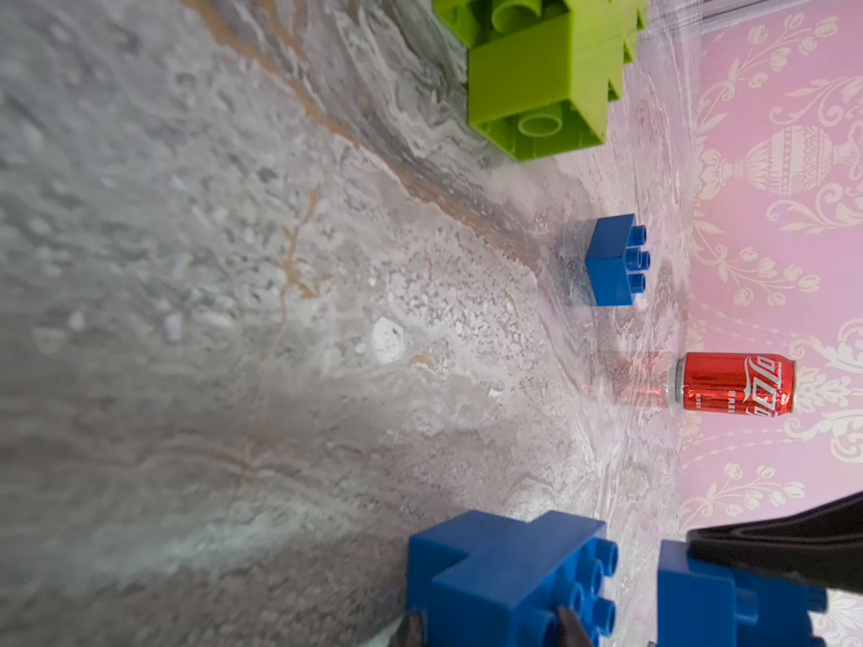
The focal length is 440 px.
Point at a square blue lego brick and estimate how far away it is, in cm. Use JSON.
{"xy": [735, 623], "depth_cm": 11.5}
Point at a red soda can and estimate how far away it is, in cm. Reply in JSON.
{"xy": [731, 382], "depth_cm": 48.1}
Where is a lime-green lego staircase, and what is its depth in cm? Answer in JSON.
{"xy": [549, 50], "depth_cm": 11.2}
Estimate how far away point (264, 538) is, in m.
0.079
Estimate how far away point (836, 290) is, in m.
0.565
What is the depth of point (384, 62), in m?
0.098
